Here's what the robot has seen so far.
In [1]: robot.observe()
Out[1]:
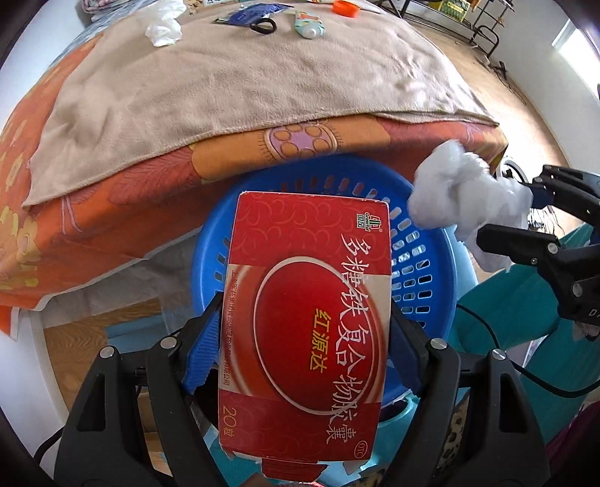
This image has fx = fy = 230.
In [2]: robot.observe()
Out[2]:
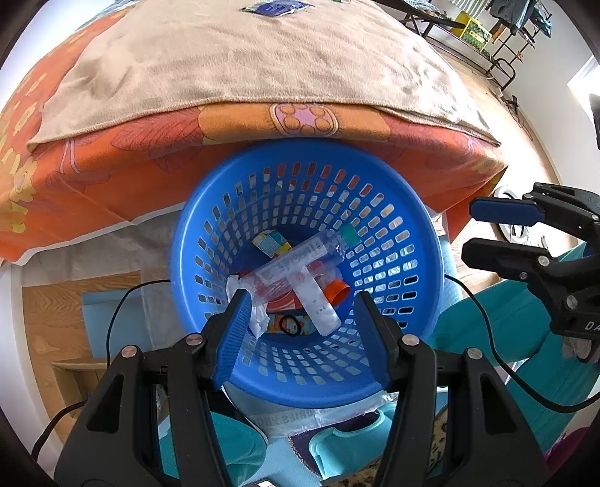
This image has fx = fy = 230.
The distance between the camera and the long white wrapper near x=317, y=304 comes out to 35.4cm.
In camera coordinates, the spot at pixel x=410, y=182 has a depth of 31.0cm.
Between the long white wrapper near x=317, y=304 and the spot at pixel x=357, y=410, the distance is 25.9cm.
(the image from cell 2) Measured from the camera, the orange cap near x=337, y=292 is 36.0cm away.
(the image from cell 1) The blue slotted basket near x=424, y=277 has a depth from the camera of 23.5cm.
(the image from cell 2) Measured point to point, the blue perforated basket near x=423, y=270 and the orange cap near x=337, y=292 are 16.8cm apart.
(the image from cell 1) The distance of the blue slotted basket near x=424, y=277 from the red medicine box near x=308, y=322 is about 20.0cm.
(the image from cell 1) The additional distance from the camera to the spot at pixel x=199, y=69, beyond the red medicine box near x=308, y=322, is 7.5cm.
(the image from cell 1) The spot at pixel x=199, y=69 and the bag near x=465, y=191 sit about 24.6cm from each other.
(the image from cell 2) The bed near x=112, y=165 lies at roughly 13.1cm from the camera.
